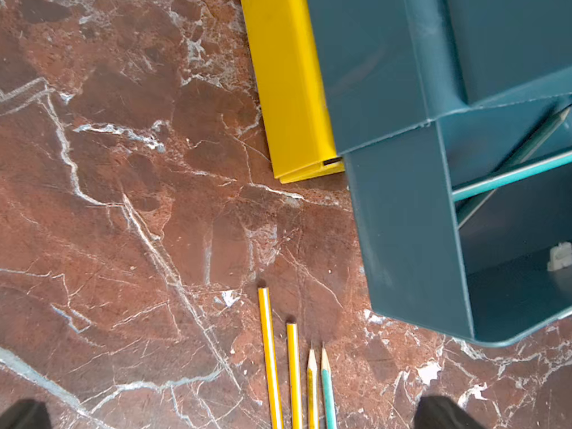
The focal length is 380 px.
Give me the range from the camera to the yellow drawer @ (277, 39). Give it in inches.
8.6 inches
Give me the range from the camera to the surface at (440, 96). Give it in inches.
5.6 inches
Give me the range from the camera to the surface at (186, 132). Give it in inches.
9.7 inches
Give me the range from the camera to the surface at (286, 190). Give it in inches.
10.8 inches
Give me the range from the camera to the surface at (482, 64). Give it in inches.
5.1 inches
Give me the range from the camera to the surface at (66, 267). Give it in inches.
8.2 inches
